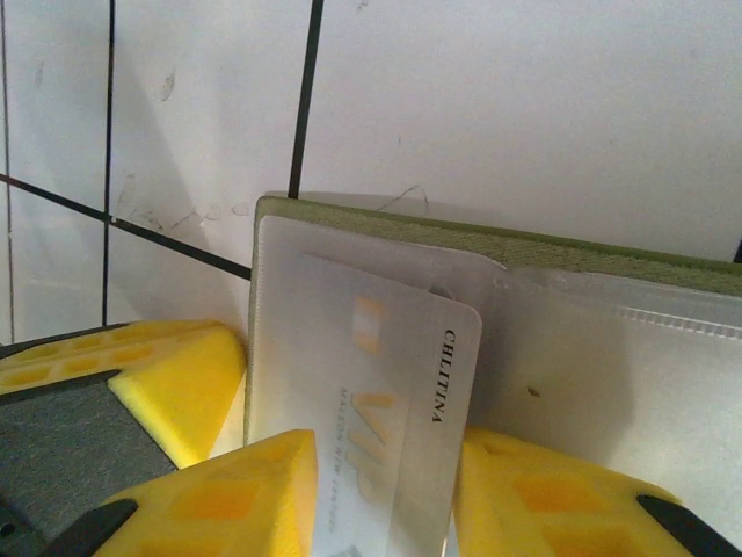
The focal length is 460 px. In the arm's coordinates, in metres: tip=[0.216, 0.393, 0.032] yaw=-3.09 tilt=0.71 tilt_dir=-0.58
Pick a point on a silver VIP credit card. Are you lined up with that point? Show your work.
Silver VIP credit card: pixel (400, 383)
Where the gripper would land if it went straight down: (394, 443)
Error right in the image ≈ 0.002 m
Error up in the image ≈ 0.013 m
Image right, in the arm's axes = (cos(yaw), sin(yaw)) = (cos(-3.09), sin(-3.09)) = (-0.999, -0.052)
Image up, in the arm's axes = (-sin(yaw), cos(yaw)) = (0.052, -0.999)
Move = error right * image right + error up * image up = 0.002 * (-0.999, -0.052) + 0.013 * (0.052, -0.999) = (-0.001, -0.013) m
New position = tip + move = (0.216, 0.393) + (-0.001, -0.013) = (0.215, 0.380) m
Length of the move = sqrt((-0.001)^2 + (-0.013)^2) = 0.013 m
Lined up (within 0.02 m)? 0.013 < 0.02, so yes
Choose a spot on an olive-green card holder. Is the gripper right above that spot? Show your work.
Olive-green card holder: pixel (487, 238)
Where the gripper would land if it went straight down: (394, 443)
Error right in the image ≈ 0.017 m
Error up in the image ≈ 0.043 m
Image right, in the arm's axes = (cos(yaw), sin(yaw)) = (cos(-3.09), sin(-3.09)) = (-0.999, -0.052)
Image up, in the arm's axes = (-sin(yaw), cos(yaw)) = (0.052, -0.999)
Move = error right * image right + error up * image up = 0.017 * (-0.999, -0.052) + 0.043 * (0.052, -0.999) = (-0.015, -0.044) m
New position = tip + move = (0.216, 0.393) + (-0.015, -0.044) = (0.201, 0.349) m
Length of the move = sqrt((-0.015)^2 + (-0.044)^2) = 0.046 m
Lined up (within 0.02 m)? 0.046 >= 0.02, so no
